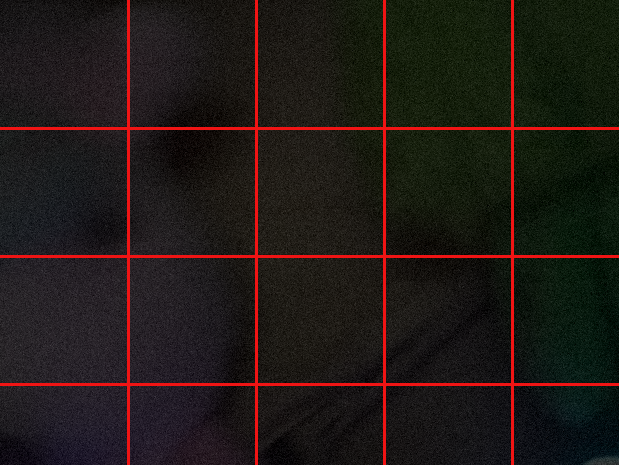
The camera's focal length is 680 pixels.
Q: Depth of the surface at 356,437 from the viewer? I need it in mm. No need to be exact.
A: 83
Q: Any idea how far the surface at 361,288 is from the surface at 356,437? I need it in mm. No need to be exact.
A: 18
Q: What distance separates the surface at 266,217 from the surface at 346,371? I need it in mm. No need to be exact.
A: 23
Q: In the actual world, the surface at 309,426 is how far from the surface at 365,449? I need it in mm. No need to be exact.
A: 7
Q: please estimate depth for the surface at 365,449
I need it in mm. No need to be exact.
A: 83
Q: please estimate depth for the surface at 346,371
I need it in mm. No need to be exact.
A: 81
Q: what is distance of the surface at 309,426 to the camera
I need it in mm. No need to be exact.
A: 83
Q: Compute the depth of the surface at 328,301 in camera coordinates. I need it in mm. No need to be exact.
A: 86
